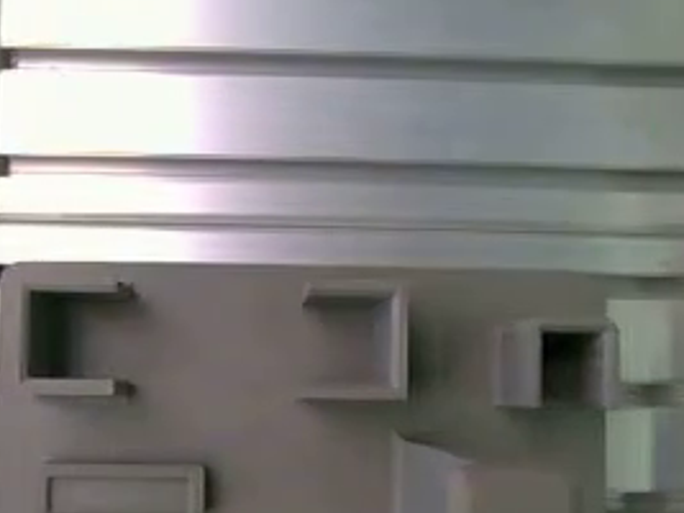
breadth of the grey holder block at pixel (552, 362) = 1.6 inches.
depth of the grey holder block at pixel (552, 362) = 14.1 inches.
